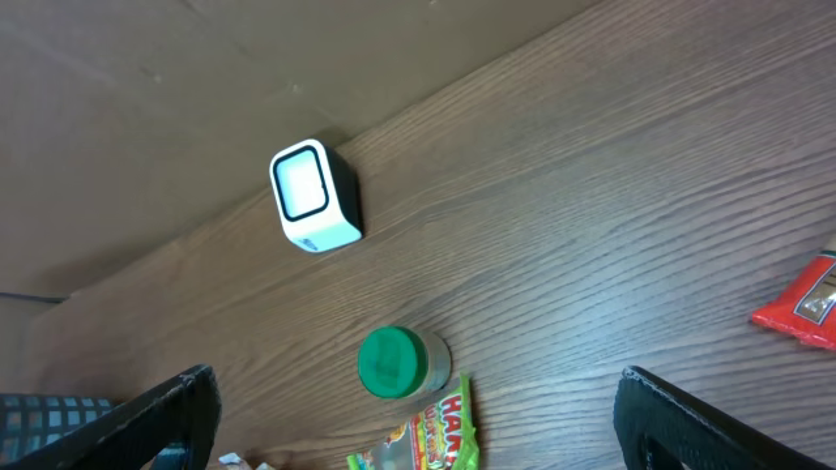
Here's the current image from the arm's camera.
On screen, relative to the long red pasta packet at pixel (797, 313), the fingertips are lower.
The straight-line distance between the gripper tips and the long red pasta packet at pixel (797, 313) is 357mm.
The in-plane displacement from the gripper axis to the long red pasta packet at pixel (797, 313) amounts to 282mm right and 112mm down.
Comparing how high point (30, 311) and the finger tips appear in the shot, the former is higher.
